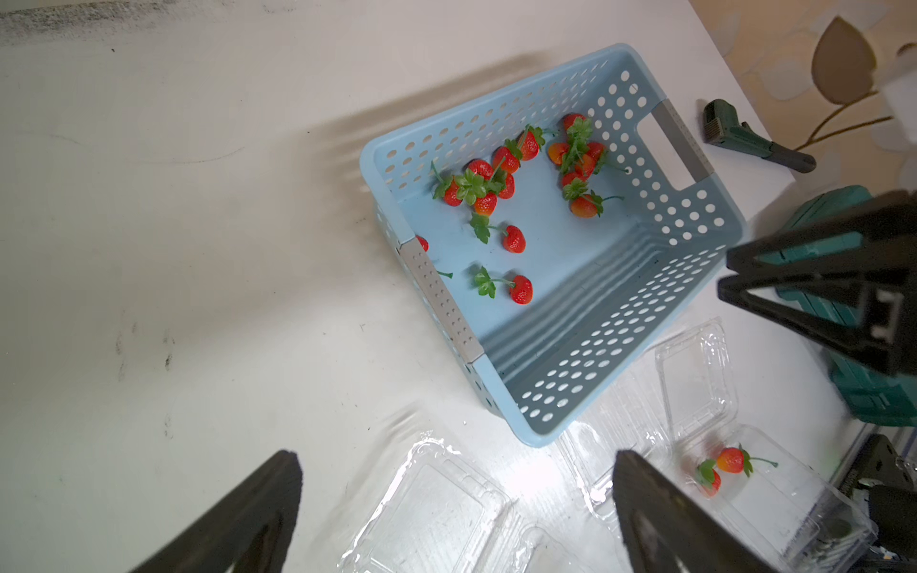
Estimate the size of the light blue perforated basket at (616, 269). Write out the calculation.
True size ≈ 21.0 cm
Edge pixels: (487, 95), (638, 355)
Size in pixels = sqrt((638 - 487)^2 + (355 - 95)^2) = 301 px
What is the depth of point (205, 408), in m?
0.217
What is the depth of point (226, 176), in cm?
25.4
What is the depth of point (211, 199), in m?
0.247
